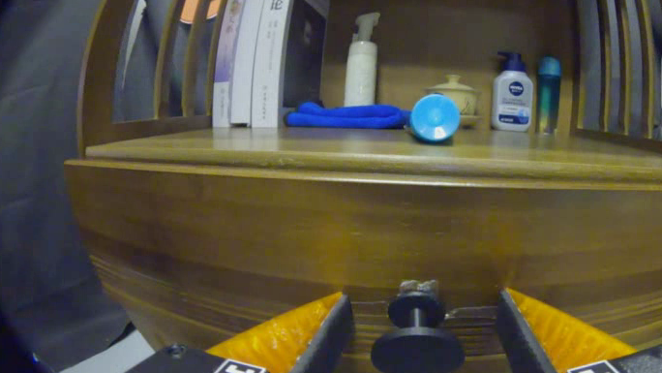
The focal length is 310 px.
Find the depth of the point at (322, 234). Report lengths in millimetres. Somewhere near 147 mm.
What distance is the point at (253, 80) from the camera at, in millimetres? The camera is 363 mm from the point at (253, 80).
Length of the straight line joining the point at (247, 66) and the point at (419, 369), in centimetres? Around 38.9 cm.
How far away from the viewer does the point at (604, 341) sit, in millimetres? About 65 mm from the camera.
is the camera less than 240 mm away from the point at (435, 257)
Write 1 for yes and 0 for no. 1
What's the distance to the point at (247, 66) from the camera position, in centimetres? Estimated at 35.9 cm.
